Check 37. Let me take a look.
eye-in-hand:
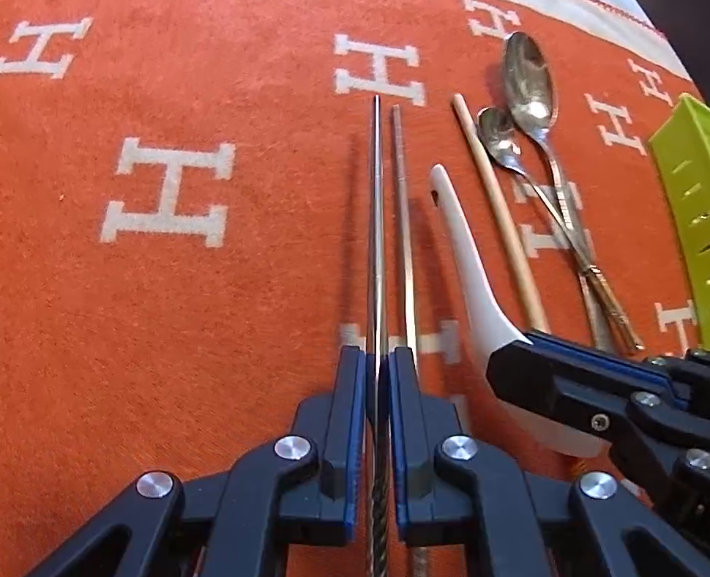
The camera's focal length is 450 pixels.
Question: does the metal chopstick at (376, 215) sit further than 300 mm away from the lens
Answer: no

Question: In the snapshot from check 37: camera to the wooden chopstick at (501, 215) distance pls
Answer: 187 mm

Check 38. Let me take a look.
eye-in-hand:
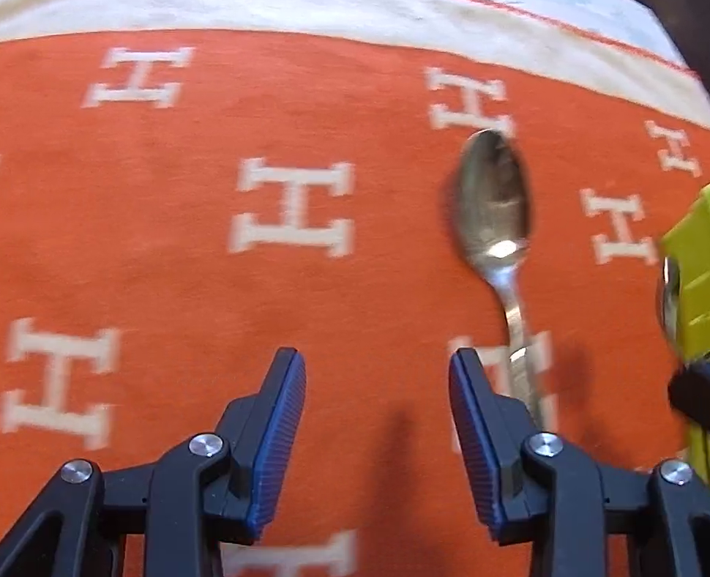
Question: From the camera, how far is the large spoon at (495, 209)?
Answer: 179 mm

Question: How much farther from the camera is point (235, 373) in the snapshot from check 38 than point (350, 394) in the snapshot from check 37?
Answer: 54 mm

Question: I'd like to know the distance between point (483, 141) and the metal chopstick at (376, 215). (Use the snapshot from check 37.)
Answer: 76 mm

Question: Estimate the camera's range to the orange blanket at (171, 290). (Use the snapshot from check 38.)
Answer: 159 mm

